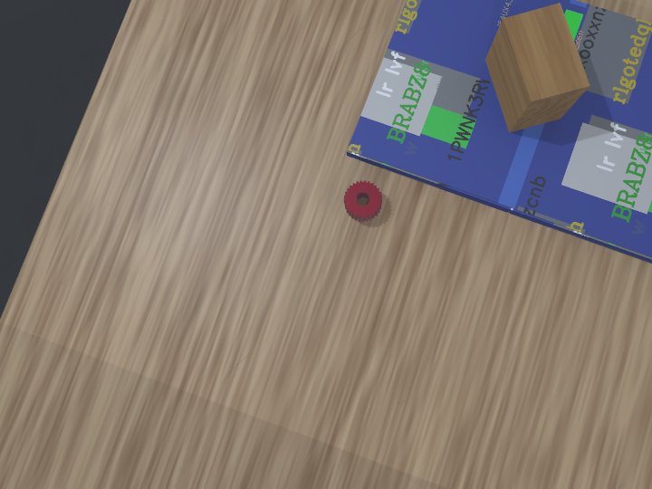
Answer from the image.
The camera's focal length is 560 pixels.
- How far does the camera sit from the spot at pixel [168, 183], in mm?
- 371 mm
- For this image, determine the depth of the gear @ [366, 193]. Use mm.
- 347 mm
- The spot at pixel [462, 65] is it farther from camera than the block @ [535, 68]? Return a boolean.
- true
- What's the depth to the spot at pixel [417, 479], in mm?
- 331 mm
